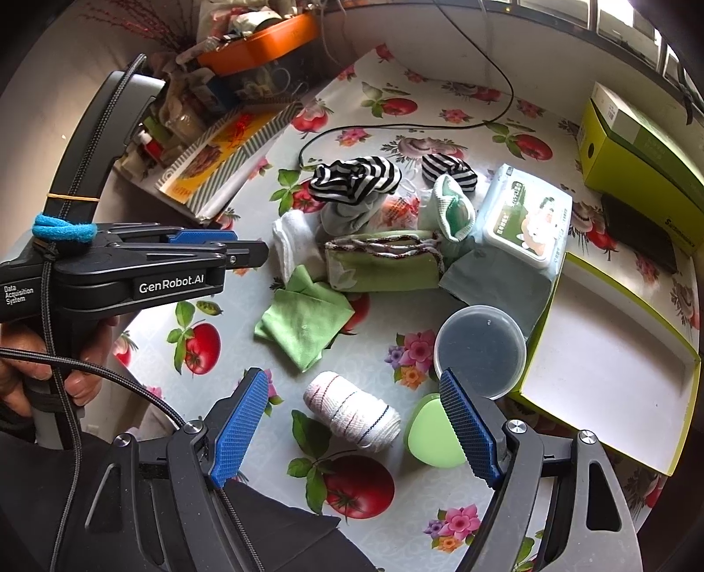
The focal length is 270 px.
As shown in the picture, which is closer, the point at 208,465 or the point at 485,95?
the point at 208,465

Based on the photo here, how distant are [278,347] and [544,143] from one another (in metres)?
0.497

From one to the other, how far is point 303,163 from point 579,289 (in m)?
0.415

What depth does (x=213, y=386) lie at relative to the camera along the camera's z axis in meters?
0.279

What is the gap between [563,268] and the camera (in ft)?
0.723

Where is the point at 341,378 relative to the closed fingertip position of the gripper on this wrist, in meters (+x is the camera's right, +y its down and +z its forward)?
(-0.010, 0.031, 0.093)

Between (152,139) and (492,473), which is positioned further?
(152,139)

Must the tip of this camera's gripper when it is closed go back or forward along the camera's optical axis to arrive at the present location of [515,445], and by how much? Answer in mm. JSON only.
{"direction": "back", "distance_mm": 65}

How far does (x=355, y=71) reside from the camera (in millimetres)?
383

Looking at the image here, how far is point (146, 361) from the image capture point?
0.296 metres

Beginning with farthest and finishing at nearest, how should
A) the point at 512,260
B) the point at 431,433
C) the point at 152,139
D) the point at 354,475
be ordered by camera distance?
1. the point at 152,139
2. the point at 354,475
3. the point at 512,260
4. the point at 431,433

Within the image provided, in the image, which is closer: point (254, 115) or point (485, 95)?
point (485, 95)

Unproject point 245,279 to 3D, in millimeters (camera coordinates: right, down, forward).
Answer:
(-135, -25, 324)

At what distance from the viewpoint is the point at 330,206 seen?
0.265 m

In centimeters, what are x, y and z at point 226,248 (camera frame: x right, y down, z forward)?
(-7.1, -2.8, 14.0)

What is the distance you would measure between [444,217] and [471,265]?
48 mm

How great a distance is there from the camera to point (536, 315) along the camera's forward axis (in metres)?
0.188

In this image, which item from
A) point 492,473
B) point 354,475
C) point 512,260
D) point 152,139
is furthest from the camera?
point 152,139

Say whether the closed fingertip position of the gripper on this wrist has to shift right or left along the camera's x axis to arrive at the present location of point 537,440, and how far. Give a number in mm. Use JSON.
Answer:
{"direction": "right", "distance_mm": 58}

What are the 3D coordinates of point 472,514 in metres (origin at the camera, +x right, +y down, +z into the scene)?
(0.110, 0.195, 0.168)

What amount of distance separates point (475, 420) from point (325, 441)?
7.39 inches

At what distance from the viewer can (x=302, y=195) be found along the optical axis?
35.6 centimetres

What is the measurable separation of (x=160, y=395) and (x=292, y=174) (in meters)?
0.379

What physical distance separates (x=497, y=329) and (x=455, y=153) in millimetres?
275

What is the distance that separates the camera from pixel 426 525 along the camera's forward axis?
175 millimetres

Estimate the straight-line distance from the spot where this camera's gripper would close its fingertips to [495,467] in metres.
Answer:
0.081

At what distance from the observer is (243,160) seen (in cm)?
44.0
